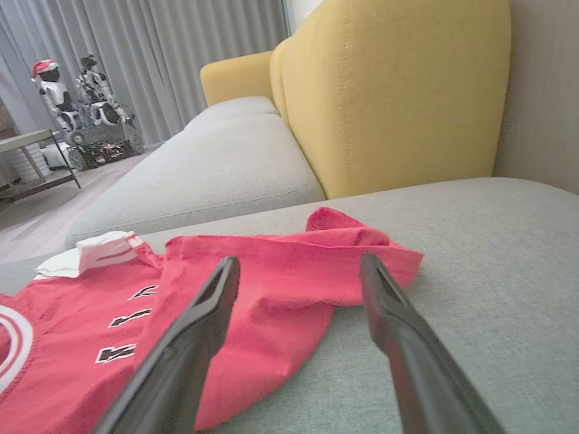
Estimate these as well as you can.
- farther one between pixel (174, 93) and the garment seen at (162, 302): pixel (174, 93)
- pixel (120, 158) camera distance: 306 cm
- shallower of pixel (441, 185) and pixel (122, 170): pixel (441, 185)
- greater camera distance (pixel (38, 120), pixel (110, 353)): pixel (38, 120)
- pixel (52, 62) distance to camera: 301 cm
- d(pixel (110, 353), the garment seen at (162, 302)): 6 cm
